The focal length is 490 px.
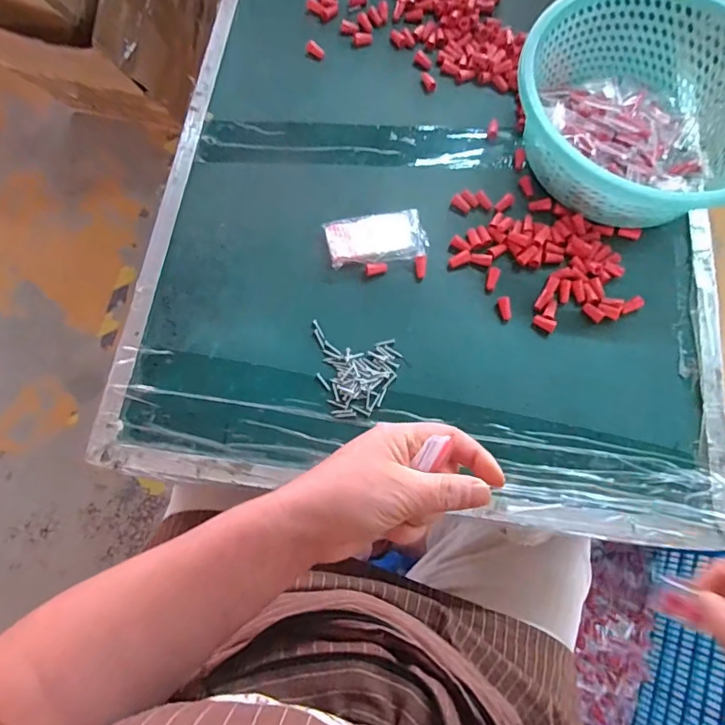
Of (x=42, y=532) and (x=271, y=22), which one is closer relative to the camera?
(x=271, y=22)

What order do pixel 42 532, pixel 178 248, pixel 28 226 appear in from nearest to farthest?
pixel 178 248, pixel 42 532, pixel 28 226

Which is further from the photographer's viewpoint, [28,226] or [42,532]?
[28,226]

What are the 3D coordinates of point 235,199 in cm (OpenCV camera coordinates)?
(-13.9, -18.0, 54.0)

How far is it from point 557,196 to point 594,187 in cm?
5.2

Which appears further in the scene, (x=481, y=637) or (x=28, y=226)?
(x=28, y=226)

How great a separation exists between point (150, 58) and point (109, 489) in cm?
101.2

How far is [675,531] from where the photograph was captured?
1.489 feet

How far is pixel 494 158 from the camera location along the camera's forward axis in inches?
22.58

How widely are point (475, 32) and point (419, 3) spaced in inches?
3.48

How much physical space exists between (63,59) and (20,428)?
917mm

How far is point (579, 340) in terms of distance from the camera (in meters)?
0.51

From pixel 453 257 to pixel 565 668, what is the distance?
43.6 cm

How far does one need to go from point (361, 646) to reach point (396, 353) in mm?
259

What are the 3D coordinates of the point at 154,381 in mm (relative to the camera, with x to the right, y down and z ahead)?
(-204, 18, 480)

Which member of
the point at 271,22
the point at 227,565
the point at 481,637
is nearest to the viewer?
the point at 227,565

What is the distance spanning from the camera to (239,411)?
0.47 meters

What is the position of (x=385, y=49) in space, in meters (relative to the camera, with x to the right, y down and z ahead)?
(0.029, -0.395, 0.619)

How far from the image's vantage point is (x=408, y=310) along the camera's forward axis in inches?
20.09

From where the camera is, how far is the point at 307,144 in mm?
571

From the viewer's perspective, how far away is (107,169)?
1345mm

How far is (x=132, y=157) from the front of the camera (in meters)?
1.33

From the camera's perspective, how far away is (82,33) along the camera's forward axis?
3.443ft
